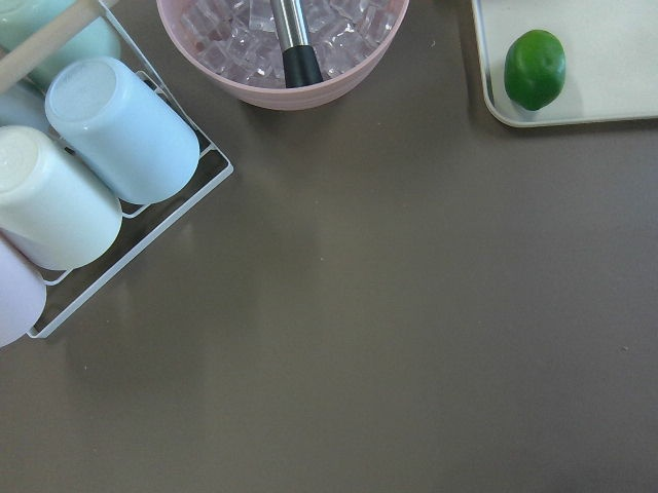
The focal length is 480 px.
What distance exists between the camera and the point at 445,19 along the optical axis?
46.1 cm

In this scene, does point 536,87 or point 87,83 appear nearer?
point 87,83

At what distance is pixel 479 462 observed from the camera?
38.7cm

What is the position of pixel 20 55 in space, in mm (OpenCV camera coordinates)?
(-176, -110, 271)

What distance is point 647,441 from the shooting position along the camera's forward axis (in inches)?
15.23

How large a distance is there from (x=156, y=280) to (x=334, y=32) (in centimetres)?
26.1

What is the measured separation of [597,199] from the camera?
1.395 feet

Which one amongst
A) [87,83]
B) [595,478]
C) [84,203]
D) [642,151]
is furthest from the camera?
[642,151]

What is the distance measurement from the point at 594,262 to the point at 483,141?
0.472 ft

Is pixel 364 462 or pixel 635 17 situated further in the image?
pixel 635 17

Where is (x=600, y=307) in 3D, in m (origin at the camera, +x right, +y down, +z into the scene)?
(0.232, 0.050, 0.408)

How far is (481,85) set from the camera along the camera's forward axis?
0.447m

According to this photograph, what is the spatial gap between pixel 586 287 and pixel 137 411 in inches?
15.60

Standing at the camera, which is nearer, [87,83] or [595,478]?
[87,83]

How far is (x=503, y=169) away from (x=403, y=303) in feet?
0.499

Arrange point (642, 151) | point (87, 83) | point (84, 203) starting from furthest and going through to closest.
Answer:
point (642, 151), point (84, 203), point (87, 83)

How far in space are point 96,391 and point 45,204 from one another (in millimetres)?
191

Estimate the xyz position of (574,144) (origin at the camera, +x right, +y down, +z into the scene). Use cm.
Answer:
(22.3, -9.6, 43.5)

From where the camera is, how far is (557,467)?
385 mm

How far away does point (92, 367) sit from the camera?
0.408 meters

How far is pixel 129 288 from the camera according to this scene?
42.0 centimetres

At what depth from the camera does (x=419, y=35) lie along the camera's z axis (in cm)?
45.8

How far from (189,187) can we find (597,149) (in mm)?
371
